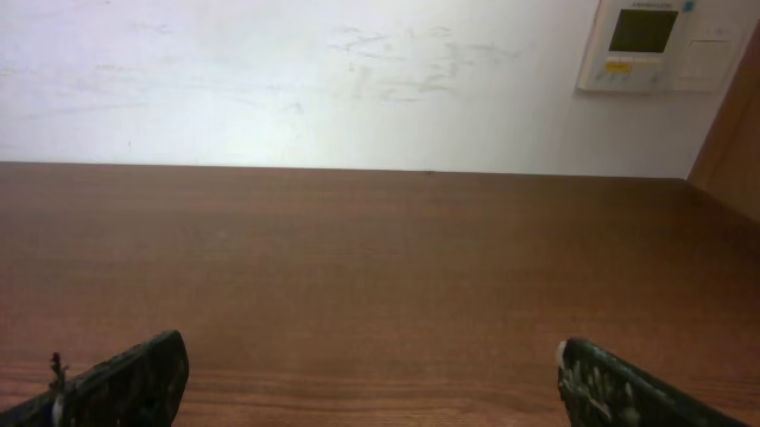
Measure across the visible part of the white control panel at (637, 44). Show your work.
Real span ≈ 13.7 cm
Edges: (588, 42), (683, 46)
Span in the image = sqrt((683 - 588)^2 + (46 - 42)^2) = 95 px
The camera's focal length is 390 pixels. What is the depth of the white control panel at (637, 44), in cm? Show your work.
Distance = focal length * real span / span in the image = 390 * 13.7 / 95 = 56.2 cm
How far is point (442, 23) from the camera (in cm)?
53.1
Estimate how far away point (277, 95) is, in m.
0.573
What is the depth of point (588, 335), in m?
0.335
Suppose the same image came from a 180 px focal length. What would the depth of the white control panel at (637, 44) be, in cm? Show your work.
Distance = focal length * real span / span in the image = 180 * 13.7 / 95 = 26.0 cm
